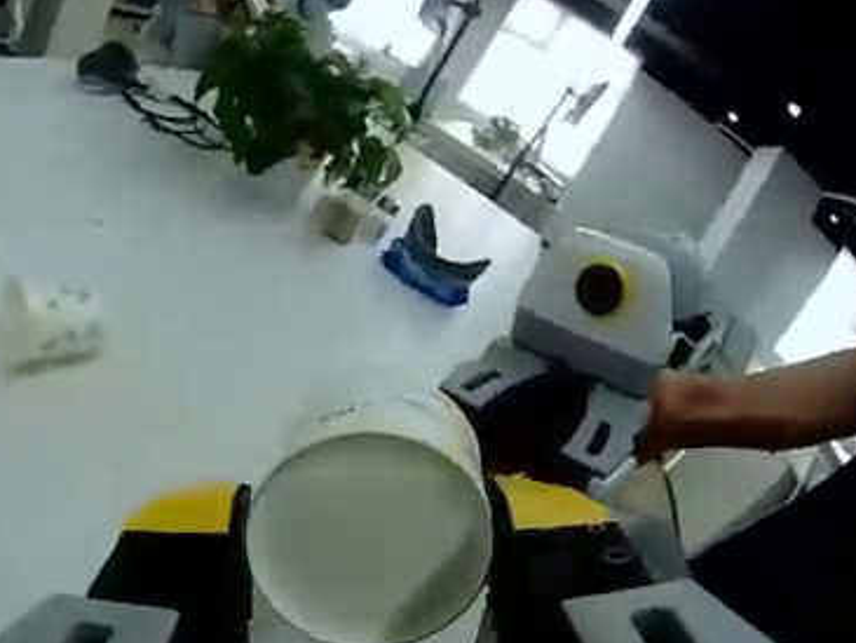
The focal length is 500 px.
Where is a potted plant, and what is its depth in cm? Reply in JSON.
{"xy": [296, 109], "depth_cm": 72.2}
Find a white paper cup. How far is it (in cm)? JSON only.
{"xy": [371, 524], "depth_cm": 8.7}
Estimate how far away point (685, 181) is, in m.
4.739
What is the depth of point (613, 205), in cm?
506.6
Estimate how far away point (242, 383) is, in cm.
48.3
